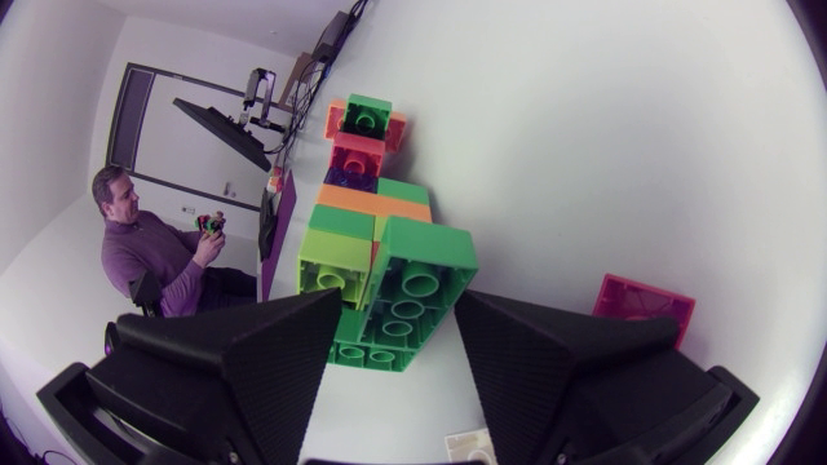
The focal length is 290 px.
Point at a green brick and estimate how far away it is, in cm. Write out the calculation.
Pixel: (397, 189)
Endpoints: (377, 185), (428, 196)
Size in the image = sqrt((428 - 377)**2 + (196 - 185)**2) = 52 px
Physical size ~ 3.0 cm
Distance = focal length * physical size / size in the image = 290 * 3.0 / 52 = 16.7 cm
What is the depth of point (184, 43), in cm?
169.6
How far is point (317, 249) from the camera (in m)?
0.118
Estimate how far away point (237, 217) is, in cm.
253.9
